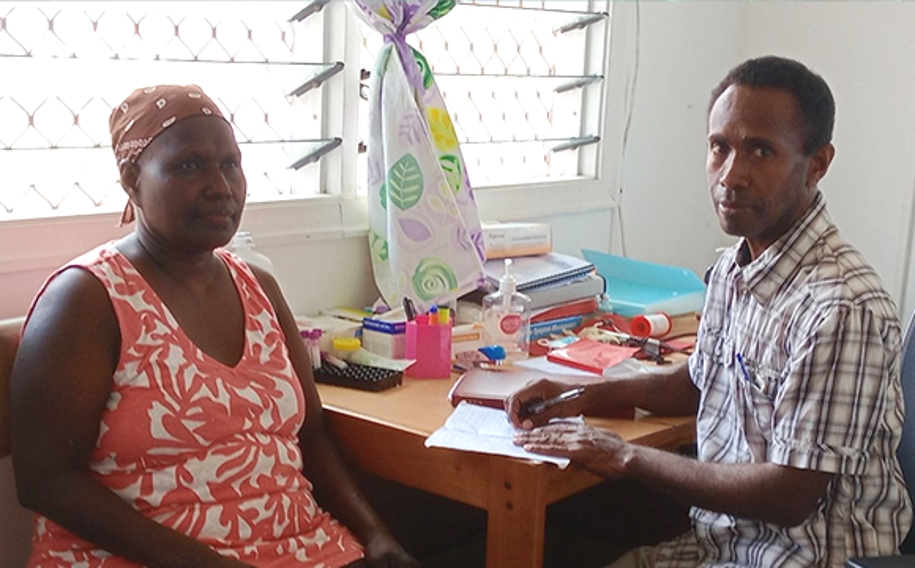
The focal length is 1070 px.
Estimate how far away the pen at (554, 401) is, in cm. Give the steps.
Edges: (519, 413), (584, 389)
True size across the view ≈ 11.4 cm
Apparent size = √((584 - 519)² + (413 - 389)²) = 69 px
Depth = focal length · true size / apparent size = 1070 · 11.4 / 69 = 176.8 cm
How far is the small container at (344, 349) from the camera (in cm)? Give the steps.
Edges: (331, 347), (361, 347)
True size across the view ≈ 5.6 cm
Apparent size = 361 - 331 = 30 px
Depth = focal length · true size / apparent size = 1070 · 5.6 / 30 = 199.7 cm
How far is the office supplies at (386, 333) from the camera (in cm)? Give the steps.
Edges: (394, 309), (394, 358)
True size across the view ≈ 9.6 cm
Apparent size = 358 - 309 = 49 px
Depth = focal length · true size / apparent size = 1070 · 9.6 / 49 = 209.6 cm
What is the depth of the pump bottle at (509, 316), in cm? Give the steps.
Edges: (509, 258), (507, 360)
True size across the view ≈ 20.9 cm
Apparent size = √((509 - 507)² + (360 - 258)²) = 102 px
Depth = focal length · true size / apparent size = 1070 · 20.9 / 102 = 219.2 cm
